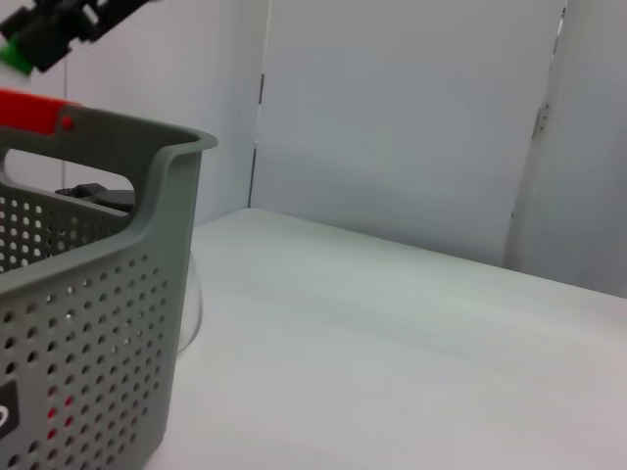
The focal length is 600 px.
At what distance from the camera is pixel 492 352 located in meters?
0.56

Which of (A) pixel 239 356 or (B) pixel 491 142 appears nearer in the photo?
(A) pixel 239 356

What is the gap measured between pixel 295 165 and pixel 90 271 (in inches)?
26.90

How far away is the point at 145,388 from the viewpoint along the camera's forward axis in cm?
31.8

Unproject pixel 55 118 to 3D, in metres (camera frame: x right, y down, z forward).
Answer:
(-0.161, -0.077, 0.385)

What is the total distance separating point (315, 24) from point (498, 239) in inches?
15.74

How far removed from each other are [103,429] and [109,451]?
0.68 inches

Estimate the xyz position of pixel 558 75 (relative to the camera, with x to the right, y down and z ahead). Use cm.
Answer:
(32.5, -21.1, 77.7)

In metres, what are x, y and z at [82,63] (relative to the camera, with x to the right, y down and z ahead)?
(-0.211, -0.166, 0.568)

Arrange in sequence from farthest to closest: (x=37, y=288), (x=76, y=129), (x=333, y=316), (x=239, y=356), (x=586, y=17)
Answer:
(x=586, y=17) > (x=333, y=316) > (x=239, y=356) > (x=76, y=129) > (x=37, y=288)

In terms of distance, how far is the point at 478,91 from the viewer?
80.9 cm

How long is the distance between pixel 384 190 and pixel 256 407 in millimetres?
519

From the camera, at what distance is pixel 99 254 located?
241mm

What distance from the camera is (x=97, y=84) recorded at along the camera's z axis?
0.59 m

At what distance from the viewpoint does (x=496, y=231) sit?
84.6cm

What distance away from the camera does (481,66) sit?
800mm

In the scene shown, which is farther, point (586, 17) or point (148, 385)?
point (586, 17)

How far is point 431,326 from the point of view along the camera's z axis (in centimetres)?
59.8

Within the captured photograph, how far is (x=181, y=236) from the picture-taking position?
316 mm

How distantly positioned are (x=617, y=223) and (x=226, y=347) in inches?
22.58

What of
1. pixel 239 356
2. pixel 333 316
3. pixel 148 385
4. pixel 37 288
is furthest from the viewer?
pixel 333 316

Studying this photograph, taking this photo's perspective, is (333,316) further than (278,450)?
Yes

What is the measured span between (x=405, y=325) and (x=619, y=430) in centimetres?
20.2
